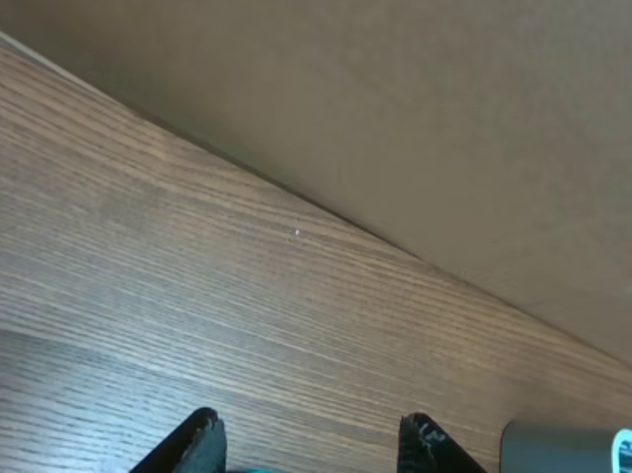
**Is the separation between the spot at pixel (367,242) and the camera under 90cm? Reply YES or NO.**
YES

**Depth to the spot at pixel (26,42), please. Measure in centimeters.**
Close to 34.3cm.

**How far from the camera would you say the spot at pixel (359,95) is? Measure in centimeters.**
Estimated at 31.9cm.

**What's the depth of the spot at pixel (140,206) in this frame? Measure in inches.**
Around 14.0in.

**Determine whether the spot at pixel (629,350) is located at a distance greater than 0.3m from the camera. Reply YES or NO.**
YES

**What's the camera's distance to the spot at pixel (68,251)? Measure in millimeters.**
The camera is 322mm from the spot at pixel (68,251).

